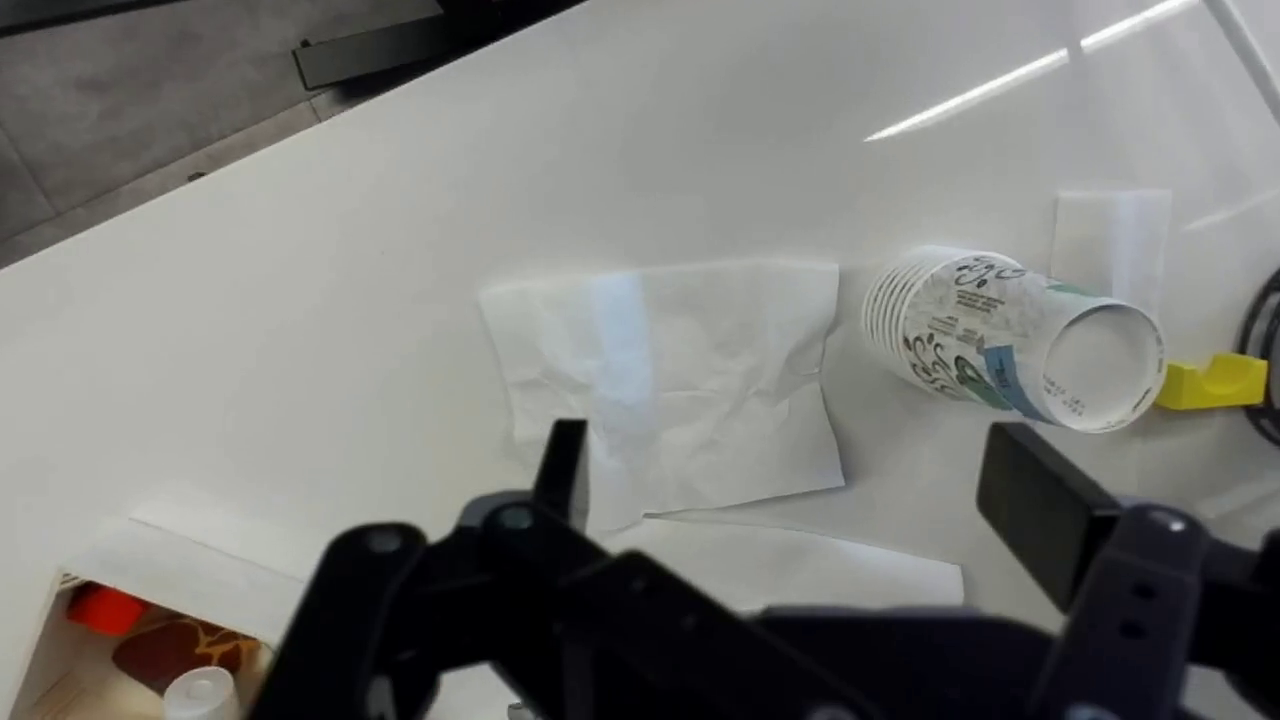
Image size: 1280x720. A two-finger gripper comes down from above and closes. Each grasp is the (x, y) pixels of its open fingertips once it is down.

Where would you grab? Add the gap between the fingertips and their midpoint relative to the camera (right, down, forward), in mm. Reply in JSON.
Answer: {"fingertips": [[1010, 428], [1077, 266]], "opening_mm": 82, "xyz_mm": [189, -7, 349]}

